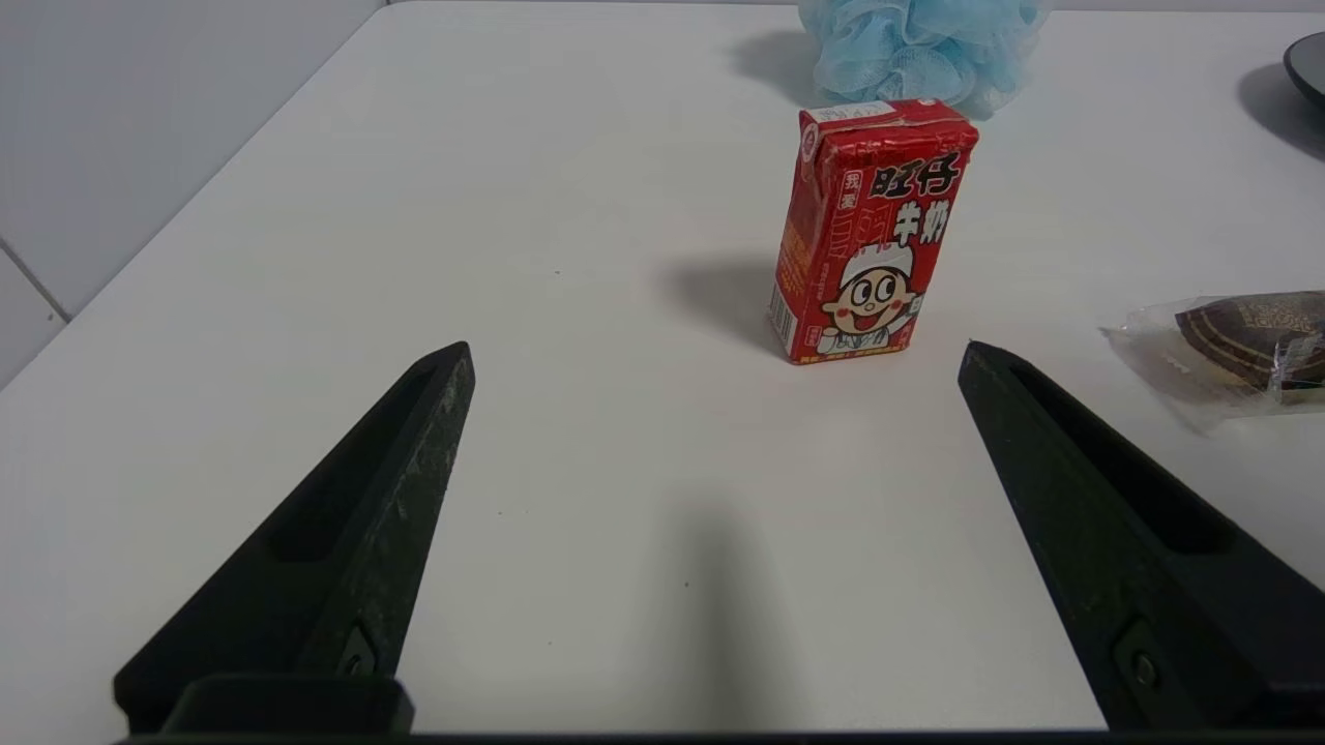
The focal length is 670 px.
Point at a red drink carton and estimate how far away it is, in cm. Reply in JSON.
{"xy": [885, 151], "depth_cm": 19.3}
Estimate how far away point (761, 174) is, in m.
0.346
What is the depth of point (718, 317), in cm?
26.8
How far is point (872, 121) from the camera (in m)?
0.200
